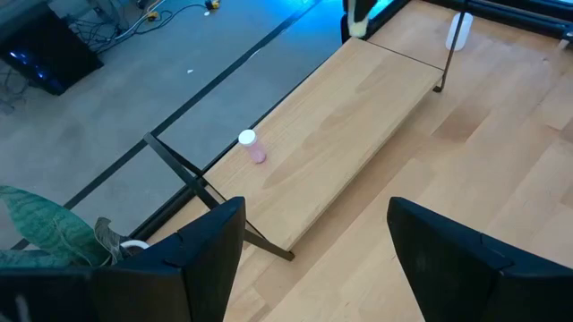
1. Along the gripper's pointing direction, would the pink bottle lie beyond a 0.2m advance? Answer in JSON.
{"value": true}
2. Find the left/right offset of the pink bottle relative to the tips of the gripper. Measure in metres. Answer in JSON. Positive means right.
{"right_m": -0.071}
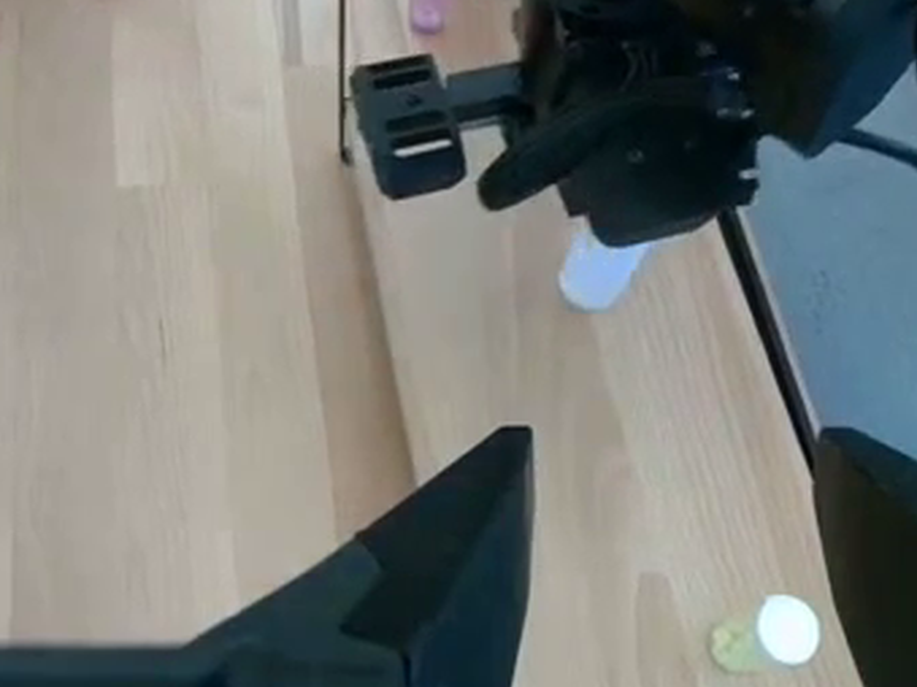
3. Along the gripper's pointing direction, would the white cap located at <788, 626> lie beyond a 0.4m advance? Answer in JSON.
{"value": false}
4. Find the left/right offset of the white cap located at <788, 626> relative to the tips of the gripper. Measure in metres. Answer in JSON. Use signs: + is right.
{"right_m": 0.072}
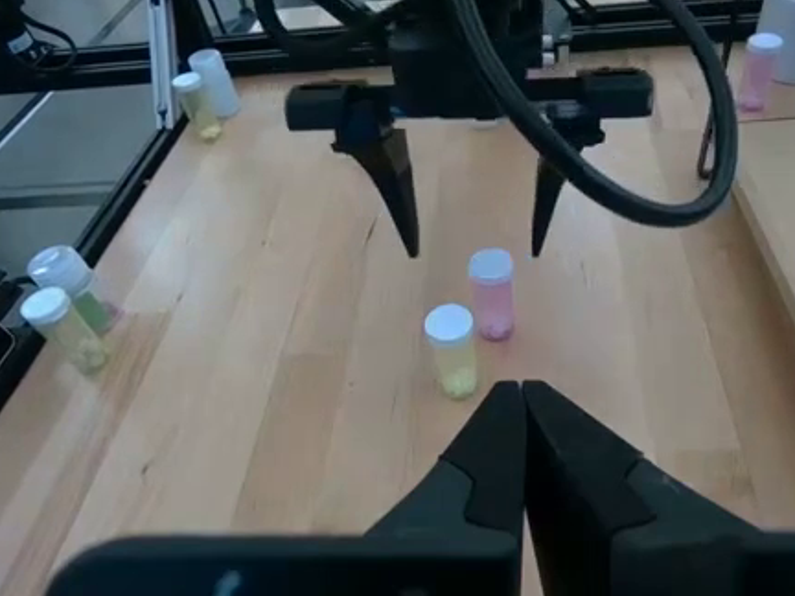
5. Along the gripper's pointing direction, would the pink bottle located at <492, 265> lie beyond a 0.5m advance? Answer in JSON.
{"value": false}
